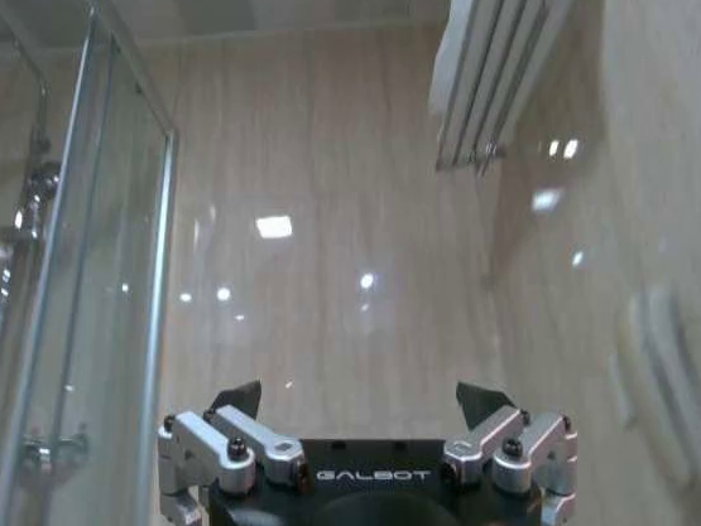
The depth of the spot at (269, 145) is 1.194 m.
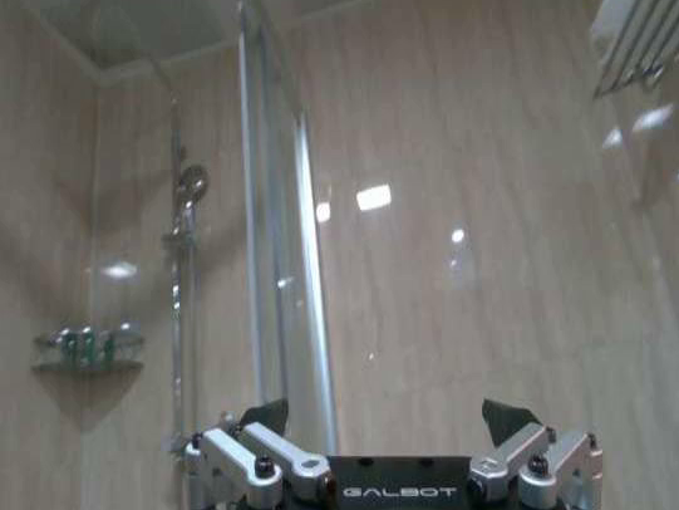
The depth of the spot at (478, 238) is 1.049 m.
